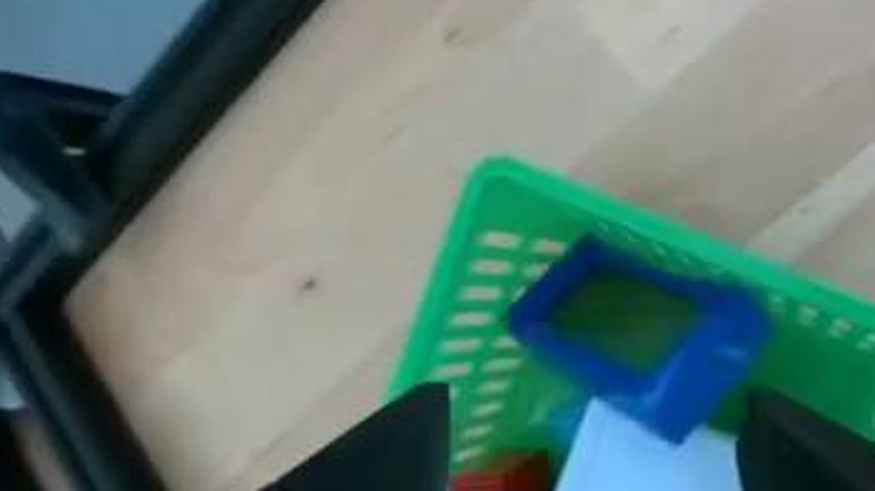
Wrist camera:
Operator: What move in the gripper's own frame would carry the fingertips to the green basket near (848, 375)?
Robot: right 7.4cm, down 3.7cm, forward 8.7cm
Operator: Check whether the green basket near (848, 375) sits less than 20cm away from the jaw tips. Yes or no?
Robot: yes
